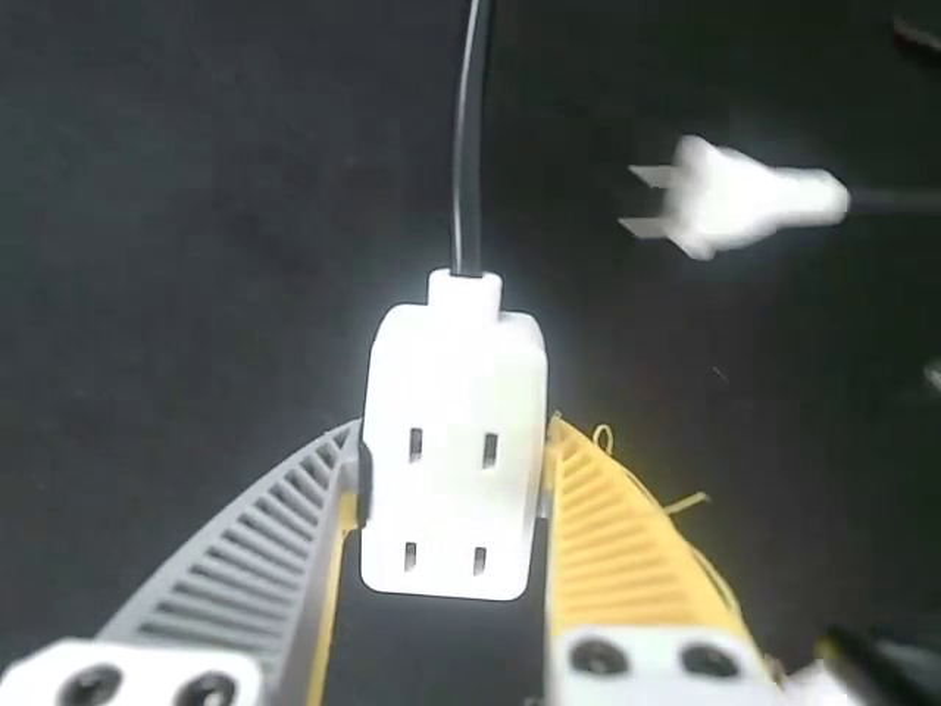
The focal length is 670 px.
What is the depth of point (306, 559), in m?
0.092
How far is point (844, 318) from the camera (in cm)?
18.2
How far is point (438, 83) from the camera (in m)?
0.148
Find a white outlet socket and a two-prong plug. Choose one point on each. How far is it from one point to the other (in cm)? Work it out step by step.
White outlet socket: at (453, 441), depth ≈ 12.2 cm
Two-prong plug: at (735, 208), depth ≈ 16.2 cm
Gap in the image plane ≈ 8.5 cm
Depth gap = 16.2 - 12.2 = 4.0 cm
Total distance = √(gap in the image plane² + depth gap²) = √(8.5² + 4.0²) = 9.4 cm
